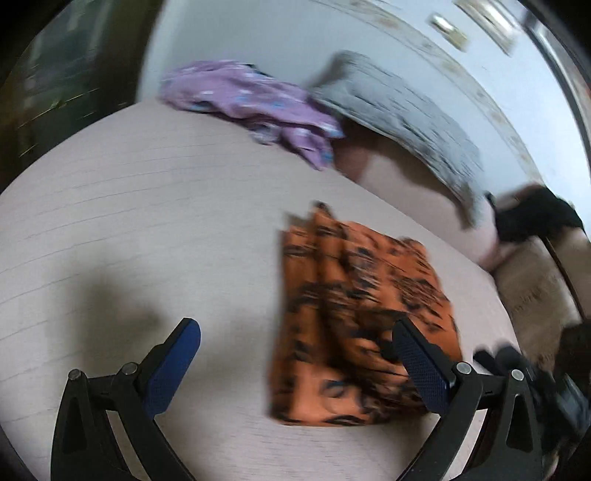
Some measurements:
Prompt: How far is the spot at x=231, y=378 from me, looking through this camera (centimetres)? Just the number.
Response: 16.0

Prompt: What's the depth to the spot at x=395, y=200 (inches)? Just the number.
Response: 24.0

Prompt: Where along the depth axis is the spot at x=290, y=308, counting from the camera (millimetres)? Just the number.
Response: 224

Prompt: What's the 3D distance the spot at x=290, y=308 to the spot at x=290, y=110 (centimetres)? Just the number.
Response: 40.4

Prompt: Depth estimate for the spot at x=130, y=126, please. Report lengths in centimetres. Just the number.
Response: 30.8

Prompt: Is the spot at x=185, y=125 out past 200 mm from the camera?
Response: Yes.

